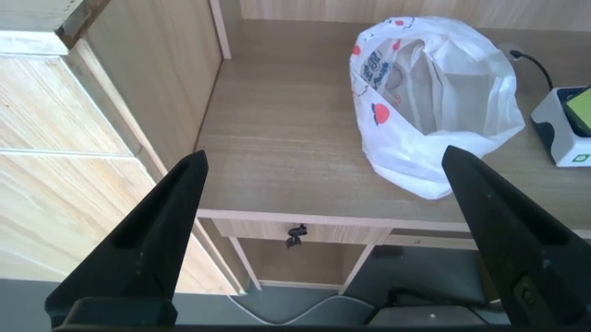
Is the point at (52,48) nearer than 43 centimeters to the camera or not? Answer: yes
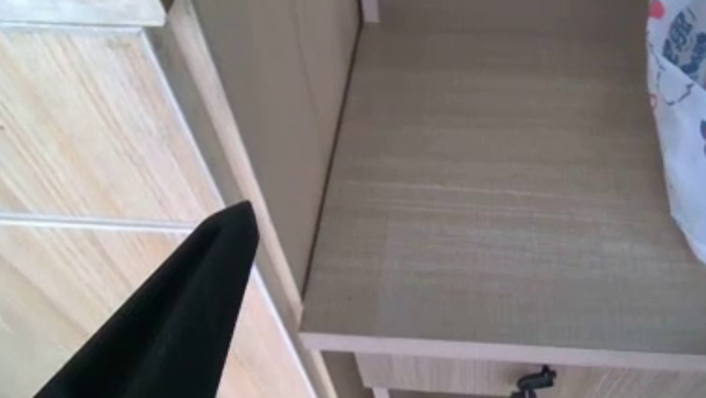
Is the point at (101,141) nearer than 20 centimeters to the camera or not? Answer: no
